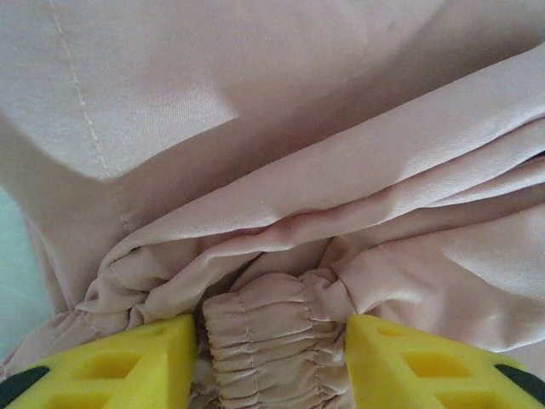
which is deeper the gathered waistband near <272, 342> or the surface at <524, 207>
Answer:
The surface at <524, 207>, I'd say.
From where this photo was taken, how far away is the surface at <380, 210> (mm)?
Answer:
Maybe 90 millimeters.
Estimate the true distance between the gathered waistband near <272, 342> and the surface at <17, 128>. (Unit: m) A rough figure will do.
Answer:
approx 0.08 meters
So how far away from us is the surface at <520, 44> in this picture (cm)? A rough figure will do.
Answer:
Estimated at 11 centimeters.
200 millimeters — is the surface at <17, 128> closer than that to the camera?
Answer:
yes
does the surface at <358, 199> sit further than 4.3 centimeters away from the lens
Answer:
yes
